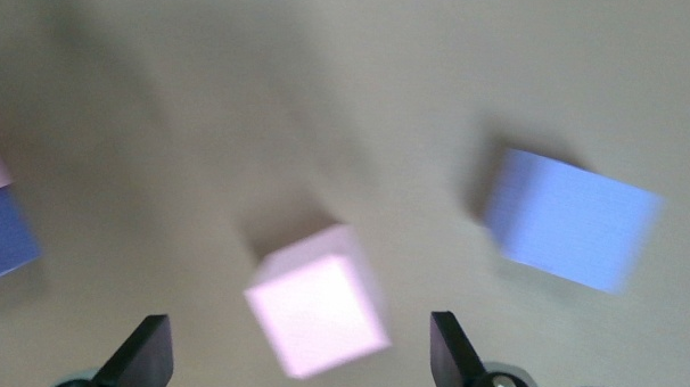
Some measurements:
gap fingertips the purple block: 16.2cm
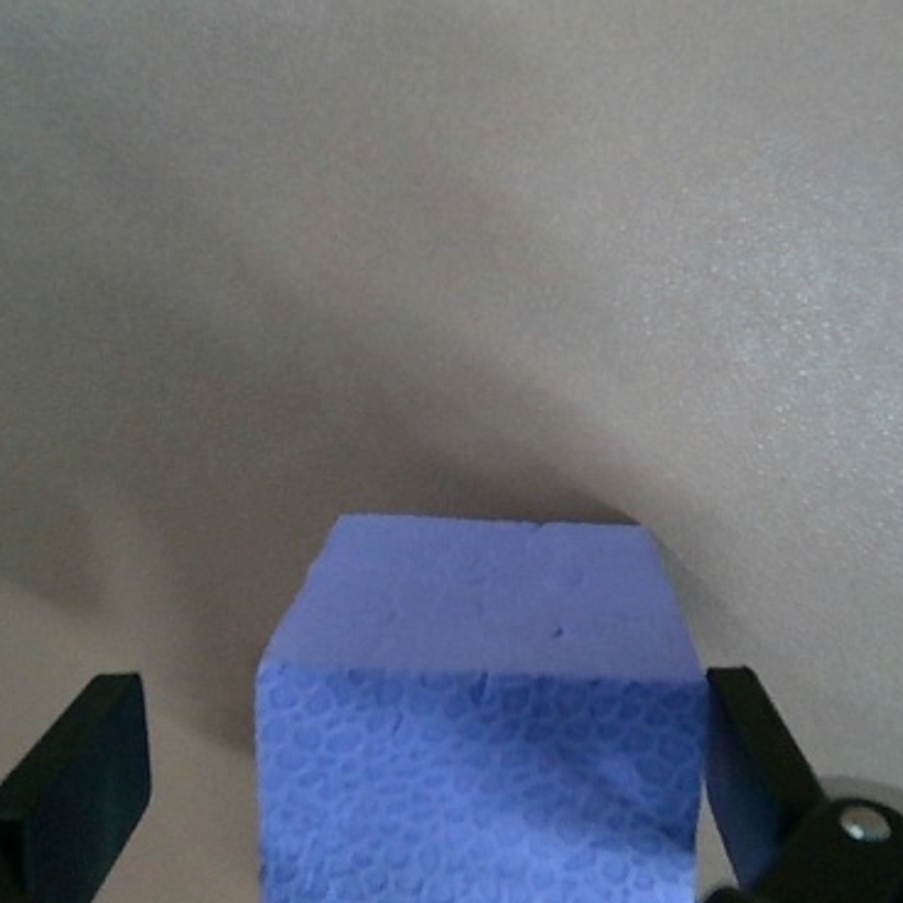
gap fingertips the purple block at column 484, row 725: 4.0cm
